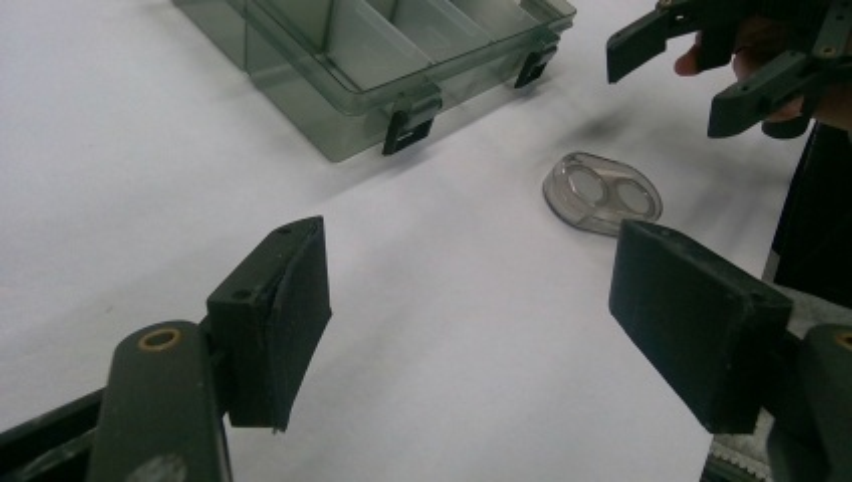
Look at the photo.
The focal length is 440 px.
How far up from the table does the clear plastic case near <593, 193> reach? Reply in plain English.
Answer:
Its top is 1.7 cm up.
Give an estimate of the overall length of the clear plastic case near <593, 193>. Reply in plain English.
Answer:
Estimated 6.4 cm.
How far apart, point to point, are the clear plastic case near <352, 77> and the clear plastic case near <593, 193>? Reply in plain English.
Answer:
It comes to 13.6 cm.
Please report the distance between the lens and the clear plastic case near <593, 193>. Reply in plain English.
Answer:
21.9 cm or so.
